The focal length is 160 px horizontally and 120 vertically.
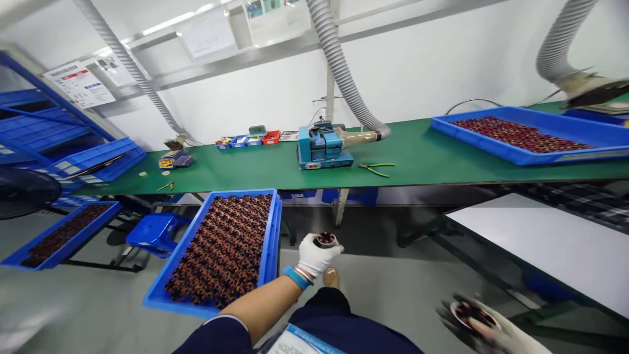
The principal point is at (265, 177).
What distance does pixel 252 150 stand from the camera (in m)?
1.31

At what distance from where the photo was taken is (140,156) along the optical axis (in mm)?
1688

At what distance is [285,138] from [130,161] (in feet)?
5.13

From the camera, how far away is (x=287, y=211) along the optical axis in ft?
5.08

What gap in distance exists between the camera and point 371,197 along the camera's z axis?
1230 mm

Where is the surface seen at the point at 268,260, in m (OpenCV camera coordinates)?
(0.009, 0.371, 0.523)

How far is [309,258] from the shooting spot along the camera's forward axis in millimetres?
378

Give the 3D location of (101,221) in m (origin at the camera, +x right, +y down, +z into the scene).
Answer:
(-1.172, 0.411, 1.106)

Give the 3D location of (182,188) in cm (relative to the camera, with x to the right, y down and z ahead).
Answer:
(-75.7, 13.3, 141.8)

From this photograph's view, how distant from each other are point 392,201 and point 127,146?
2.46m

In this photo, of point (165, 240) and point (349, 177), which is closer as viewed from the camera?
point (349, 177)

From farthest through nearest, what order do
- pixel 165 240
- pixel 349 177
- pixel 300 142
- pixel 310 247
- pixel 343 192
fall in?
pixel 165 240 → pixel 349 177 → pixel 343 192 → pixel 300 142 → pixel 310 247

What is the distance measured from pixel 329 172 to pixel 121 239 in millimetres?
2395

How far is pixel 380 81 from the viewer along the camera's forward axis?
5.536 ft

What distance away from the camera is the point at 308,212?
5.163 ft

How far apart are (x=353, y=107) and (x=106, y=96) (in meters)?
1.62

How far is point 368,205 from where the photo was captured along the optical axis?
4.180 feet

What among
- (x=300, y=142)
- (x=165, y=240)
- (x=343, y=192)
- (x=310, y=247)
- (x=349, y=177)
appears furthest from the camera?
(x=165, y=240)

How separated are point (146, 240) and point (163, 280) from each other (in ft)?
2.86

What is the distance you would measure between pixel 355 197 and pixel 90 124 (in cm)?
258.1

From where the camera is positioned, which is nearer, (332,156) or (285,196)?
(332,156)

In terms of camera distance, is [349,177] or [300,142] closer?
[300,142]

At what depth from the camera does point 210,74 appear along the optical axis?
3.442 ft
